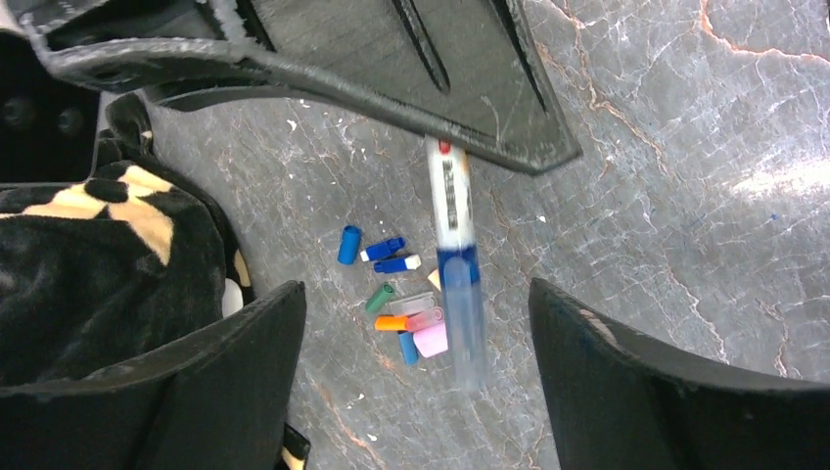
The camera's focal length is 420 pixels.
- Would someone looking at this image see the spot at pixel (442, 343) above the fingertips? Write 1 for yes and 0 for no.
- 0.
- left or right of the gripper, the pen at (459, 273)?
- Easy: right.
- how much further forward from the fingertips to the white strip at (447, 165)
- 0.7 centimetres or so.
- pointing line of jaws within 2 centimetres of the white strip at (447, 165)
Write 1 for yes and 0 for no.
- 0
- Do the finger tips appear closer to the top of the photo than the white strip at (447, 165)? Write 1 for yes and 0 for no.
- 0.
